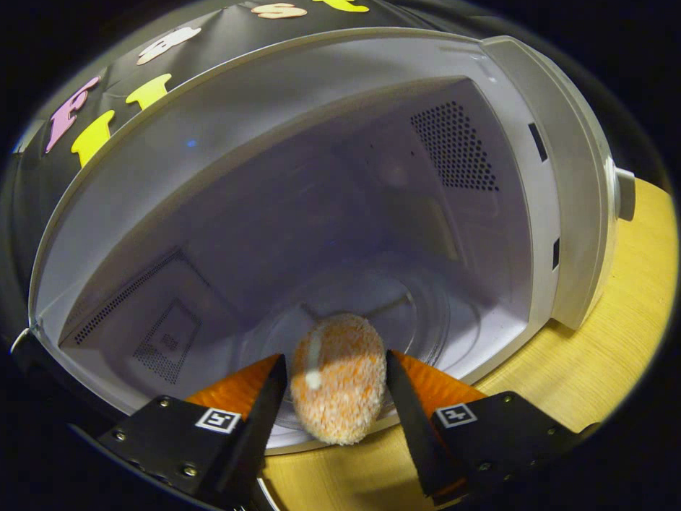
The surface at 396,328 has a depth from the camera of 181 millimeters.
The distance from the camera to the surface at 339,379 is 101 millimeters.
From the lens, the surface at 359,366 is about 106 millimeters away.
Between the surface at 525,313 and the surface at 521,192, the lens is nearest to the surface at 521,192.
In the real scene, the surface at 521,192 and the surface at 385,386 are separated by 140 millimeters, point to point.
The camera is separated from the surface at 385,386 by 114 millimeters.
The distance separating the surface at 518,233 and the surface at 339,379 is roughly 131 millimeters.
